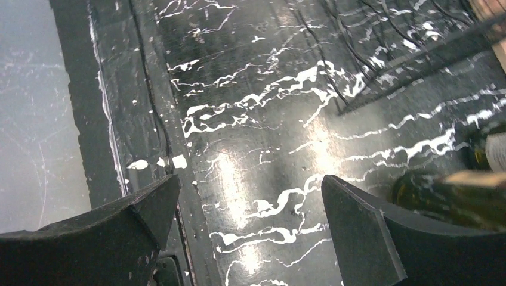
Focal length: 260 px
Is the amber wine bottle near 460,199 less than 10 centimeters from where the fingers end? No
